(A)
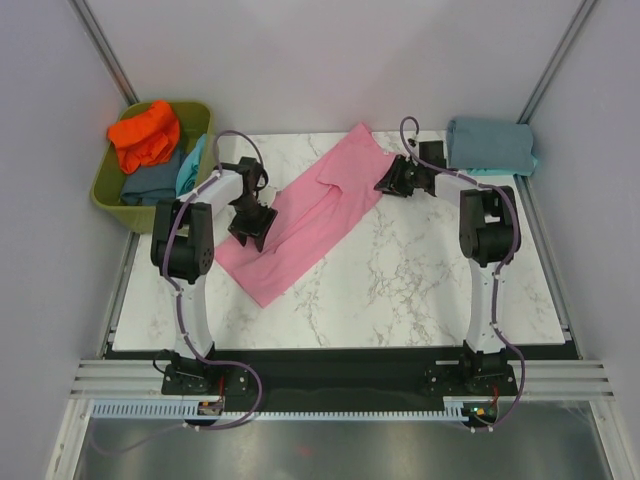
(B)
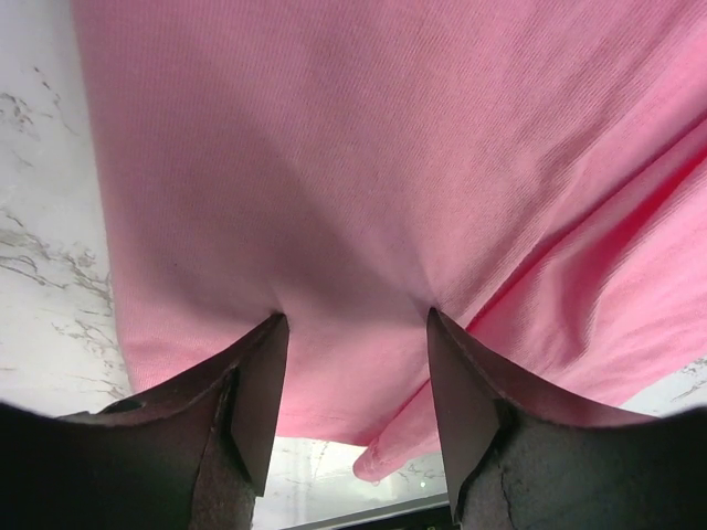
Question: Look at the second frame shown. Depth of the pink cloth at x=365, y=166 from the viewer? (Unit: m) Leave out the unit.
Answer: 0.102

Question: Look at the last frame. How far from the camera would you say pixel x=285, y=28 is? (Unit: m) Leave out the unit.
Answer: 0.079

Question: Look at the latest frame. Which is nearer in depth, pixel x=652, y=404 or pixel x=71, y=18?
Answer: pixel x=71, y=18

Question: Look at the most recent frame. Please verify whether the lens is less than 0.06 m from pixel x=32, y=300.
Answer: No.

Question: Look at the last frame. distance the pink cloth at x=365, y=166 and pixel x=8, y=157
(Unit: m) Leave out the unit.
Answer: 0.081

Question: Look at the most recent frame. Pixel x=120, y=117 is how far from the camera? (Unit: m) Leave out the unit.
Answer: 0.089

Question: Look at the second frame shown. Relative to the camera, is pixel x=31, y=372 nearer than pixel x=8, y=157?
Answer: No.

